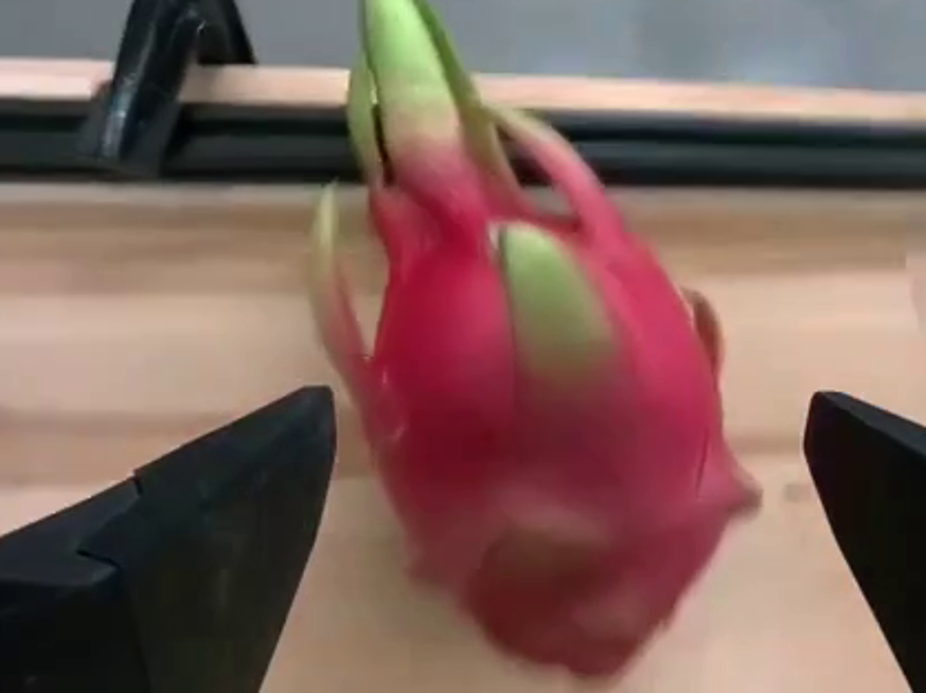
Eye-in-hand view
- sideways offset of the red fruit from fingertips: Left by 7 millimeters
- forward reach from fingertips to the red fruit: 55 millimeters
